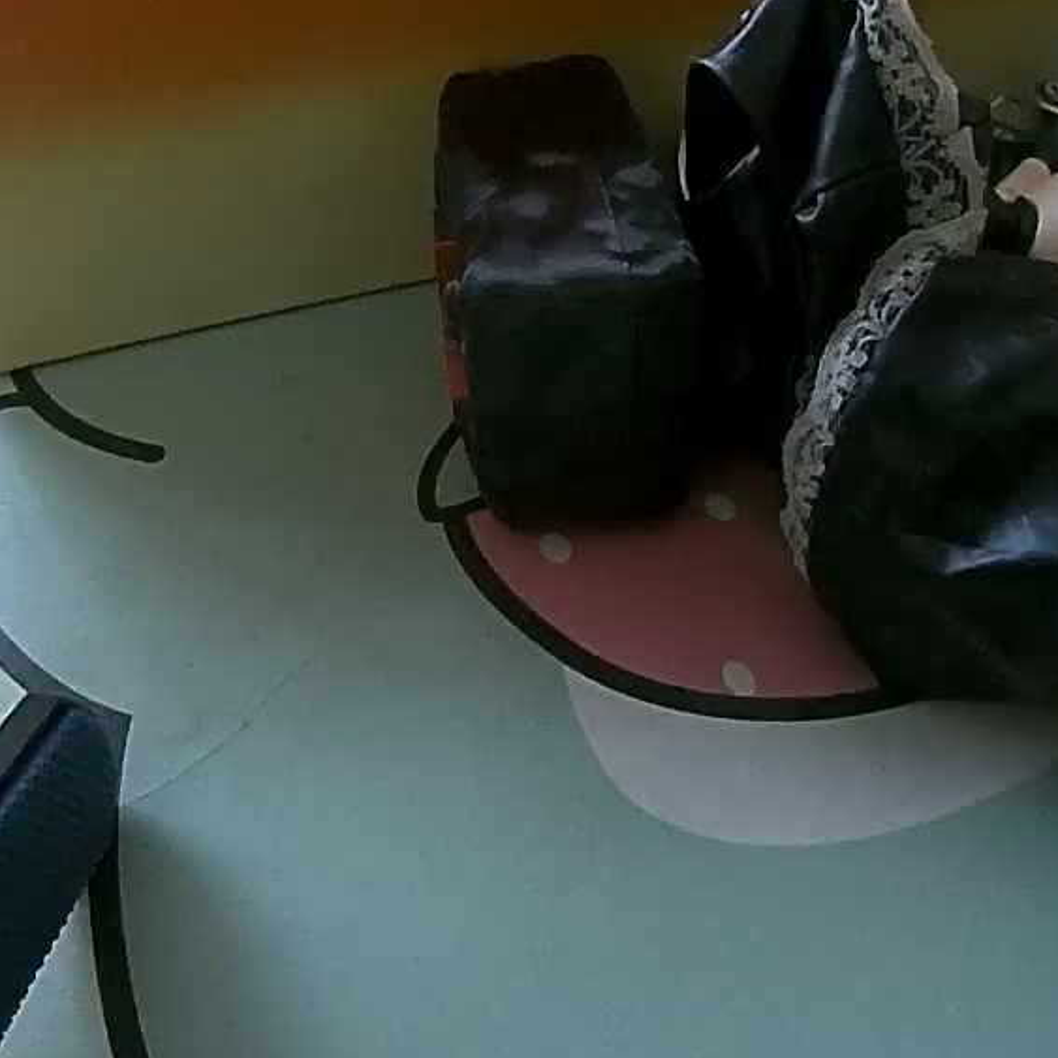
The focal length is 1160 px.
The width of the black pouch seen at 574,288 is 1.1 inches.
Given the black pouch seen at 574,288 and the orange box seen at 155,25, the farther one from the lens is the orange box.
